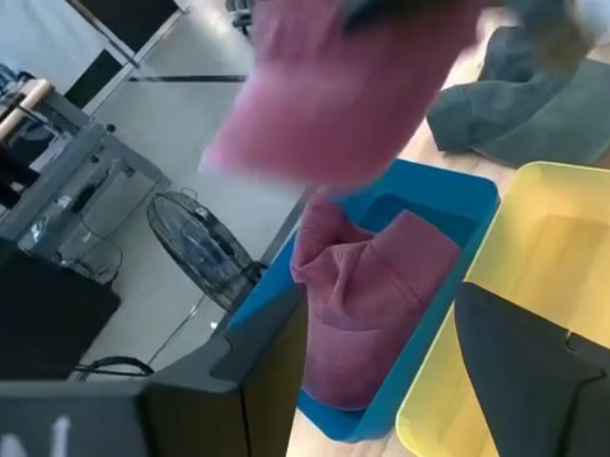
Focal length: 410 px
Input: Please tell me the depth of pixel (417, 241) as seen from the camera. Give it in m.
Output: 0.36 meters
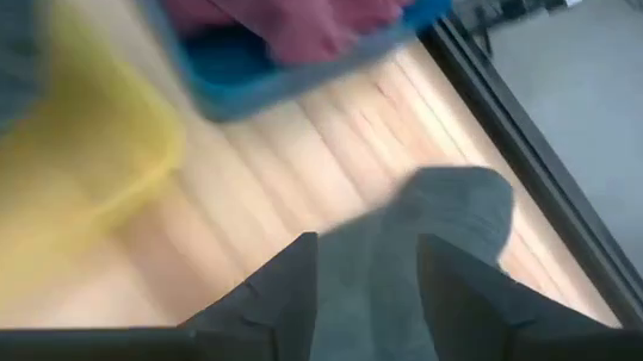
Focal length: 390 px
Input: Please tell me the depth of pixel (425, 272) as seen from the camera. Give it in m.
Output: 0.10 meters
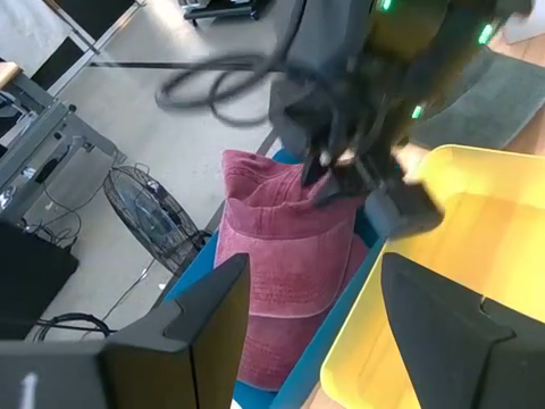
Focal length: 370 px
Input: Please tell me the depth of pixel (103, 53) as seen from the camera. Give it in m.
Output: 4.49 meters
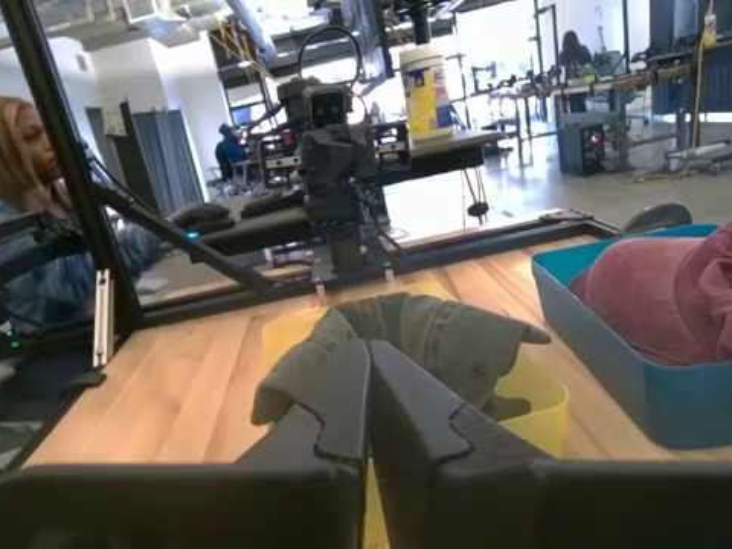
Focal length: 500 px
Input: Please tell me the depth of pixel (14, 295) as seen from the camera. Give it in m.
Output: 0.79 meters
